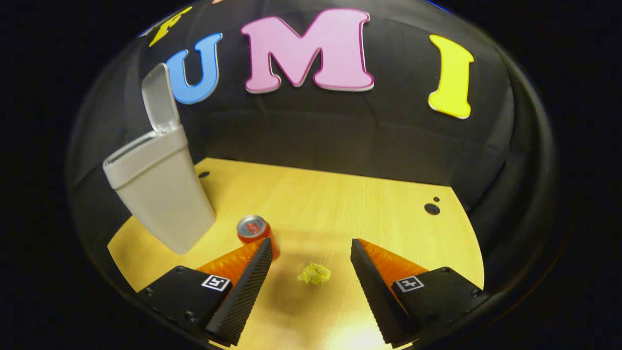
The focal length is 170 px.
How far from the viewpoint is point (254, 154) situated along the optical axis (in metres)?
0.602

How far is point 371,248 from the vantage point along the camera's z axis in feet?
0.394

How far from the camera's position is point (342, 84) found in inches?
14.15

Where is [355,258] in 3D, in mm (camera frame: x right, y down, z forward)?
(40, 82, 124)

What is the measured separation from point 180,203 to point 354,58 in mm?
559

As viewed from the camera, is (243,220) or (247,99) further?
(247,99)

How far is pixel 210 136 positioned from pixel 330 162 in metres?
0.494

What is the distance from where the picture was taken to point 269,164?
0.636m

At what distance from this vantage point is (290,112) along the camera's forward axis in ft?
1.474

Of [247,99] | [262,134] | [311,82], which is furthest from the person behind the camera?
[262,134]

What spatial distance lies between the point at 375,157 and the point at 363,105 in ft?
0.626

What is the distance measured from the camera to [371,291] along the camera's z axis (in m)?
0.079

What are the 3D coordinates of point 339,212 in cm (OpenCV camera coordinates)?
(7.6, 11.2, 42.2)

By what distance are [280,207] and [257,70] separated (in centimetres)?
45.6

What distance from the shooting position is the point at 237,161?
0.662 meters

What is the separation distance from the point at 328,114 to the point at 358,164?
21.1 cm

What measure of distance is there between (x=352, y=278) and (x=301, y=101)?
49.8cm

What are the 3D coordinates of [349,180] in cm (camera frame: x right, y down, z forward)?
(12.8, 2.0, 54.7)

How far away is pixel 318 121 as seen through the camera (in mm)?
454

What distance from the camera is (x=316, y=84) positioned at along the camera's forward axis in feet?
1.231

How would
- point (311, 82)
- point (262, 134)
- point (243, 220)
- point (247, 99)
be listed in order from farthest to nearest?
1. point (262, 134)
2. point (247, 99)
3. point (311, 82)
4. point (243, 220)

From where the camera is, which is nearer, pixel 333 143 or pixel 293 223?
pixel 293 223

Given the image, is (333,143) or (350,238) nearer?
(350,238)
